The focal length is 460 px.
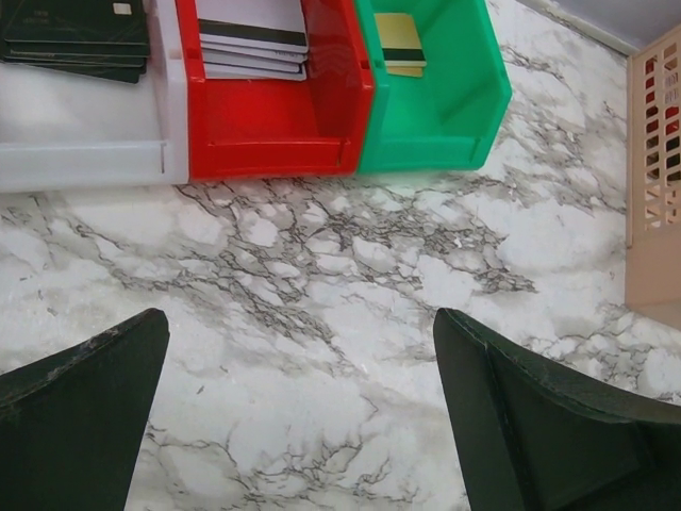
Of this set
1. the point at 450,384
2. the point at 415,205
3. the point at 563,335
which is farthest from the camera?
the point at 563,335

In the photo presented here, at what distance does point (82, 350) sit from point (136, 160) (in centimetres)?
20.1

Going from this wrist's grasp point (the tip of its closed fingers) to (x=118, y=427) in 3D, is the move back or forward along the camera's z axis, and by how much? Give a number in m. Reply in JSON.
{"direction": "back", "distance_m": 0.040}

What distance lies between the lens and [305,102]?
374 millimetres

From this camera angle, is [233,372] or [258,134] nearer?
[233,372]

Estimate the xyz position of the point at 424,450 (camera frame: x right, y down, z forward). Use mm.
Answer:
(62, 146, 344)

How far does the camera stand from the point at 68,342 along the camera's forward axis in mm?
272

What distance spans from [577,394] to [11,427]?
0.093 m

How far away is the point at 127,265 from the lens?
0.295 meters

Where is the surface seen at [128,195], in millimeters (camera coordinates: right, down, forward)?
(-144, -41, 306)

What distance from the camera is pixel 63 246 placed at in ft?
0.928

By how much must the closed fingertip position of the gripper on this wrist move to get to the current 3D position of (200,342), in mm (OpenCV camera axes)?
(-80, 37, 153)

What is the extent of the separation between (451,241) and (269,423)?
212 millimetres

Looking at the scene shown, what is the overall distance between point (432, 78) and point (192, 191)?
245 millimetres

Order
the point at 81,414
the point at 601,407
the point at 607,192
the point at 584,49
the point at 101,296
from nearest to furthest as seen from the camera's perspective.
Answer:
1. the point at 601,407
2. the point at 81,414
3. the point at 101,296
4. the point at 607,192
5. the point at 584,49

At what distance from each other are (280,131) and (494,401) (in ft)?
0.982

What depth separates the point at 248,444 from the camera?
0.976 ft

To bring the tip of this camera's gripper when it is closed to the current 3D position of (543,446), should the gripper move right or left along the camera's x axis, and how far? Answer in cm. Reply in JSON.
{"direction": "right", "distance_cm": 4.8}

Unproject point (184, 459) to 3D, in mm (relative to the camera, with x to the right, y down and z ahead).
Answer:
(-97, 127, 281)

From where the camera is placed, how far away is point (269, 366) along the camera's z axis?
315mm

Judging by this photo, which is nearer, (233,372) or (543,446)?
(543,446)

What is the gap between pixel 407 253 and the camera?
0.380 metres

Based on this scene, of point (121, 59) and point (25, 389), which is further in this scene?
point (121, 59)

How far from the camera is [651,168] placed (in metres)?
0.495

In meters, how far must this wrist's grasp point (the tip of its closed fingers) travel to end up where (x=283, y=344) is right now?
0.181

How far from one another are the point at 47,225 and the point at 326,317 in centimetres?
19.4

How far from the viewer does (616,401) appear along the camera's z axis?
75 mm
